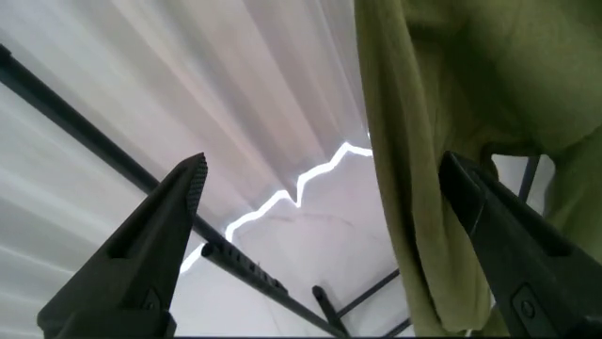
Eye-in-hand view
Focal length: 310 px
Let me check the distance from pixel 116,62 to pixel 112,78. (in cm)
About 4.8 cm.
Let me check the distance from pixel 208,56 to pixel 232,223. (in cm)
About 74.5 cm.
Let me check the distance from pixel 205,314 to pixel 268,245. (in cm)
About 35.6 cm.
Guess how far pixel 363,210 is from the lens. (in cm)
About 120.3 cm.
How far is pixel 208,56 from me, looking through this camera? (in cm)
About 92.0 cm.
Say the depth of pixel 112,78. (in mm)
About 838 mm.
